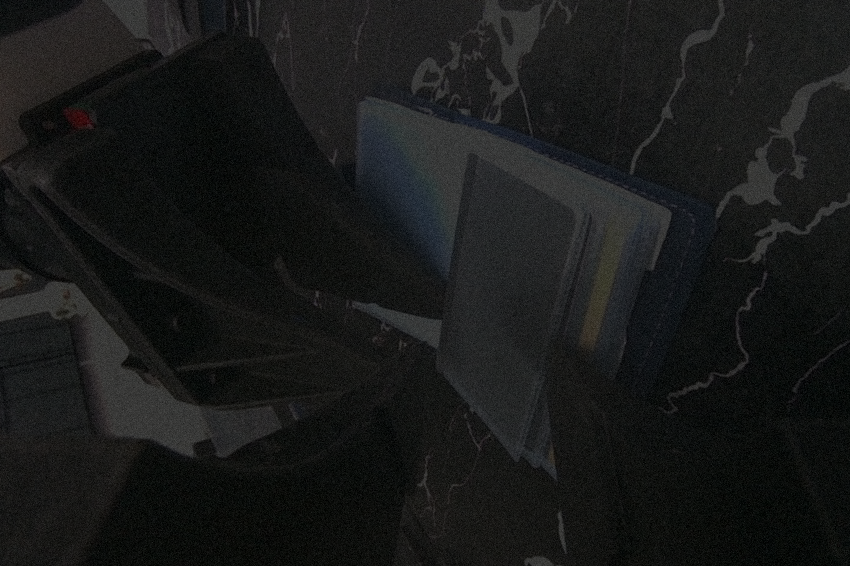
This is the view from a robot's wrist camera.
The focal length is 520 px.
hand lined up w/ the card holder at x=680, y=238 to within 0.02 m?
no
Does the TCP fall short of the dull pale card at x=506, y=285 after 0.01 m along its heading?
yes
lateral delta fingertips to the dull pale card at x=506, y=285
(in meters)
right by 0.006
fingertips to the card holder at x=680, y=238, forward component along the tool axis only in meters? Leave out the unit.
0.008
